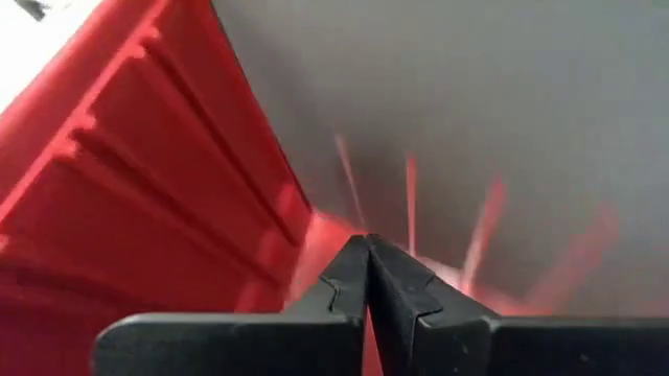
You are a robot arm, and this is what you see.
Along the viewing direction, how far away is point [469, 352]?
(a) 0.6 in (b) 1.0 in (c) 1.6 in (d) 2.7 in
c
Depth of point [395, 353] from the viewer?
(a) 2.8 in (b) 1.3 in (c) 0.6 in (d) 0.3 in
a
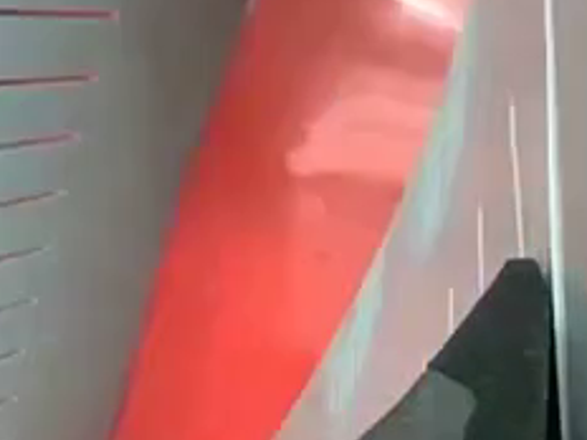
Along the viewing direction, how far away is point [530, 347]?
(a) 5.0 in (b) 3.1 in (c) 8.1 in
b
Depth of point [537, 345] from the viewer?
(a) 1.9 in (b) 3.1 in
b
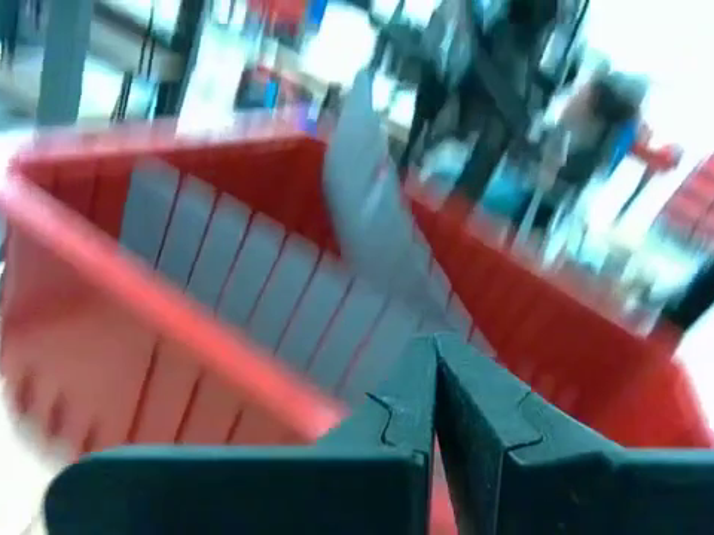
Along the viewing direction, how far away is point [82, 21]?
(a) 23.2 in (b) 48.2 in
b
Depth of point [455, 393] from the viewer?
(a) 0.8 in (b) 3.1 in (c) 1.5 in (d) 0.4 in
b
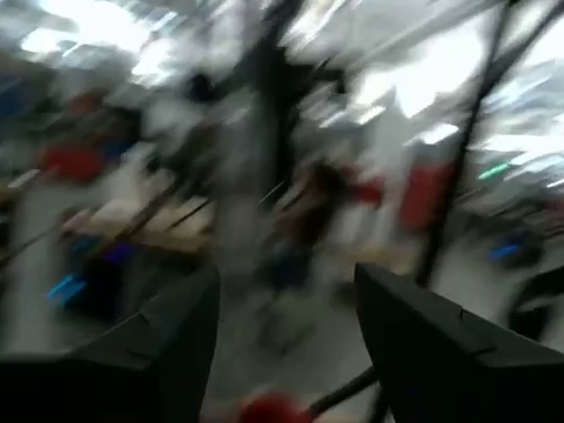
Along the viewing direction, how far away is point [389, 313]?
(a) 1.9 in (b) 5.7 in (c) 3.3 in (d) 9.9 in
c
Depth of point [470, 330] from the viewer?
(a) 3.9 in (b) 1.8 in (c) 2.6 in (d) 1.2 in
c
